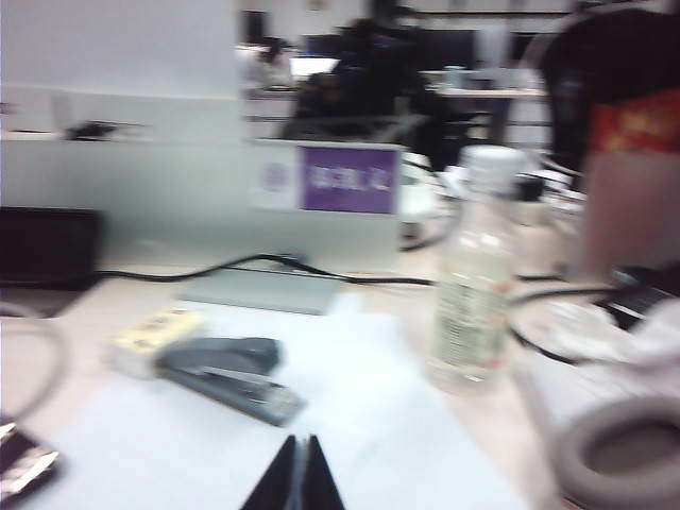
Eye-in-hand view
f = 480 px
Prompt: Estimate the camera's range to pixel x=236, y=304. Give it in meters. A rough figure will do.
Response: About 0.55m.

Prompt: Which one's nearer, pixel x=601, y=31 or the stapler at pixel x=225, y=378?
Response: The stapler at pixel x=225, y=378 is nearer.

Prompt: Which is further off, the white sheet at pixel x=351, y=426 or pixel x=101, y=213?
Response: Probably pixel x=101, y=213.

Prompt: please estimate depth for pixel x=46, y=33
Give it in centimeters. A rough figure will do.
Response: Maybe 75cm.

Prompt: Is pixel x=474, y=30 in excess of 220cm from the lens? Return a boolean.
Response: True

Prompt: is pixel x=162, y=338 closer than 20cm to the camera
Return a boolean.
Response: False

